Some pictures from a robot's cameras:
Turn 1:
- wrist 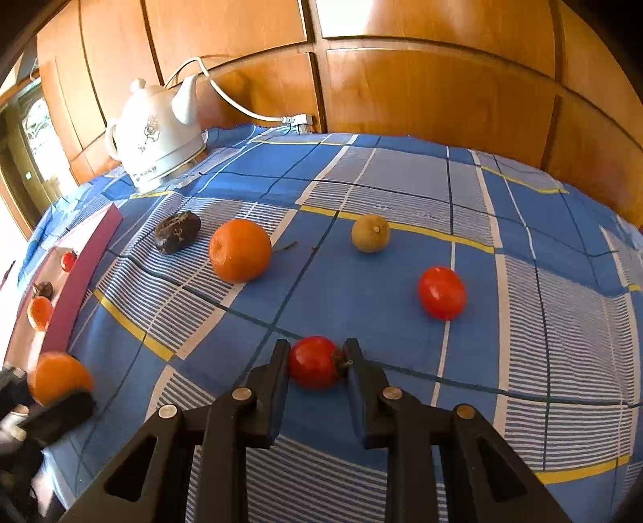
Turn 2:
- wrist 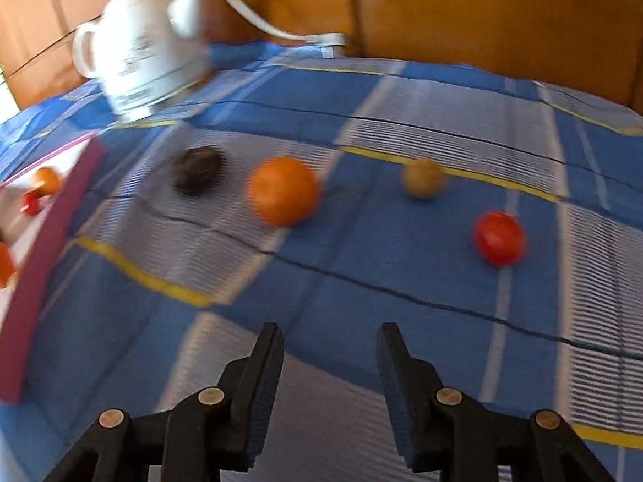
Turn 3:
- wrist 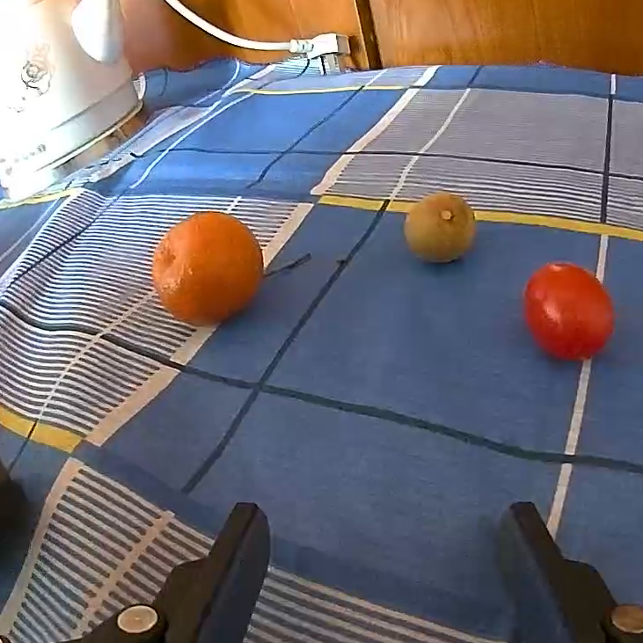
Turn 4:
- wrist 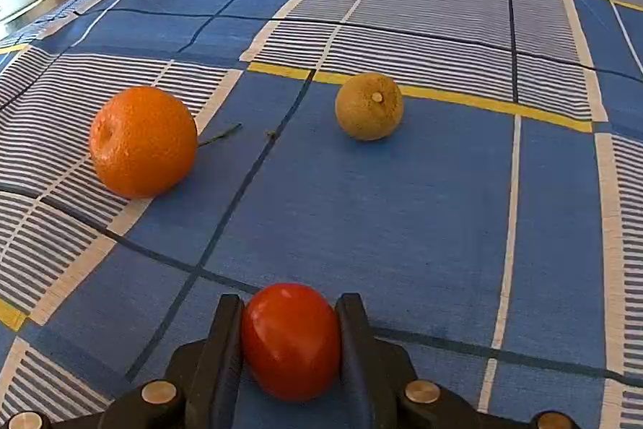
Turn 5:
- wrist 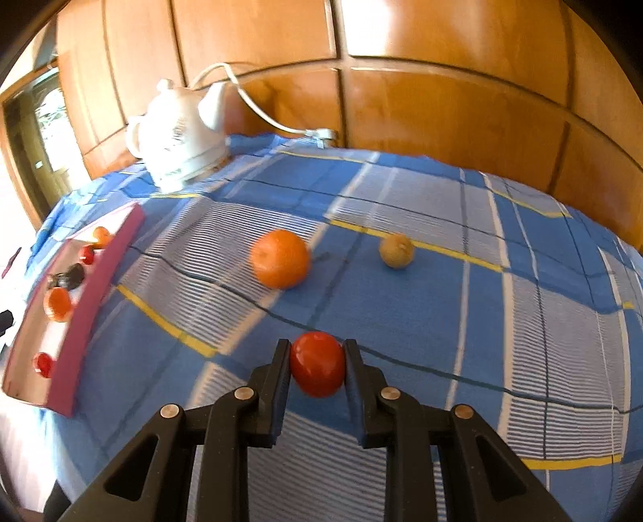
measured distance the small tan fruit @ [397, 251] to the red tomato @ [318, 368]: 11 cm
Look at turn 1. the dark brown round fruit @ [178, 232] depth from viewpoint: 17 cm
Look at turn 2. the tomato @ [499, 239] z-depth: 16 cm
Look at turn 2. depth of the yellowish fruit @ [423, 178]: 20 cm
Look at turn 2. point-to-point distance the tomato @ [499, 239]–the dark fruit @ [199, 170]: 19 cm
